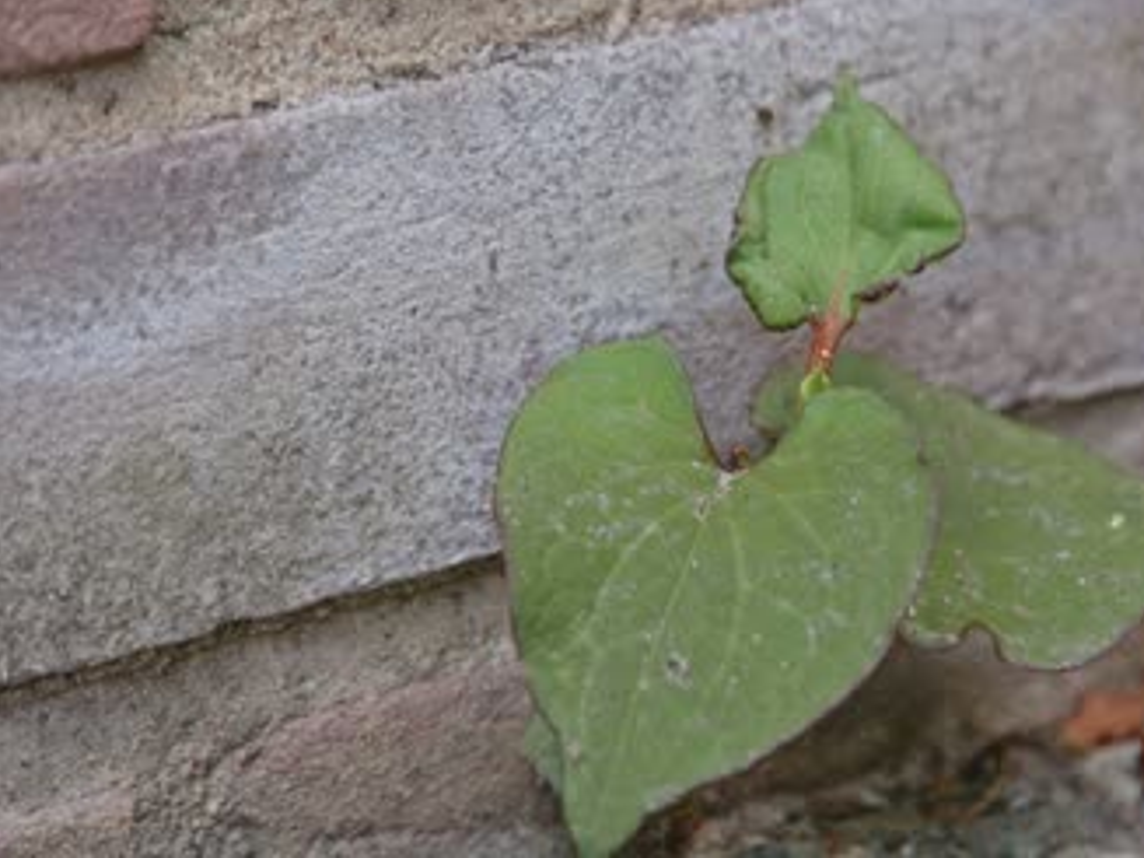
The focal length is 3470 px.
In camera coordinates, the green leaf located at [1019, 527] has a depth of 21.6 inches.
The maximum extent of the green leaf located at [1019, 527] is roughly 2.7 inches.
